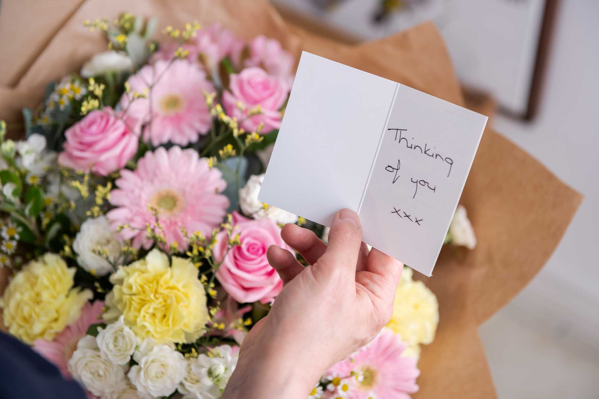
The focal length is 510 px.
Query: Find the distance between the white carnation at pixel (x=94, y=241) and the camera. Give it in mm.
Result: 405mm
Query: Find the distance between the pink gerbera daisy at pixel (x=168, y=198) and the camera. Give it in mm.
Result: 413mm
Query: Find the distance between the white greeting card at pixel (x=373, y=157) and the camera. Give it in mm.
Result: 339mm
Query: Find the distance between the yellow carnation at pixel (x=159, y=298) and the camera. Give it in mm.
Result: 368mm
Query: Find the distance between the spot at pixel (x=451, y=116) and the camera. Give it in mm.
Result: 315mm
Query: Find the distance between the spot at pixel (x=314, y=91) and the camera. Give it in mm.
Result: 342mm
